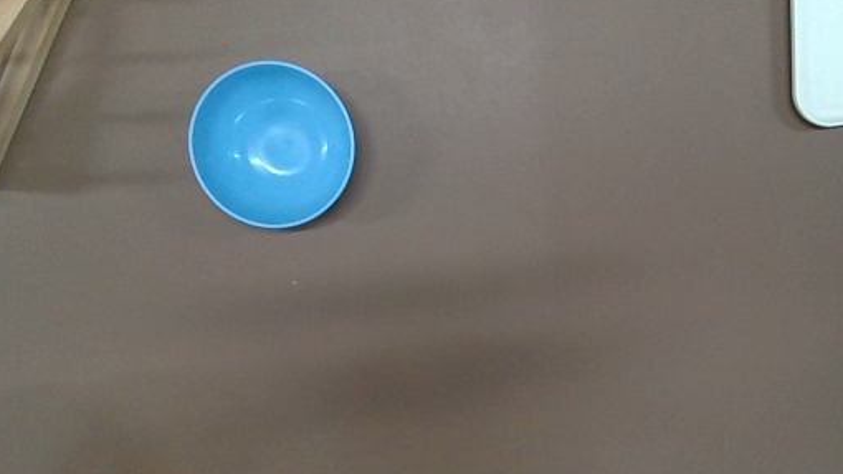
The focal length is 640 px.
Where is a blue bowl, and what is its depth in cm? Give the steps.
Position in the image: (273, 141)
Opposite edges: (263, 227), (281, 63)
Apparent size = sqrt((281 - 263)^2 + (227 - 63)^2) = 165 px
True size ≈ 13.6 cm
Depth = focal length * true size / apparent size = 640 * 13.6 / 165 = 52.8 cm
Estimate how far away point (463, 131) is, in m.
0.57
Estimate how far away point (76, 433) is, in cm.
61.7
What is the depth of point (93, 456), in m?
0.62
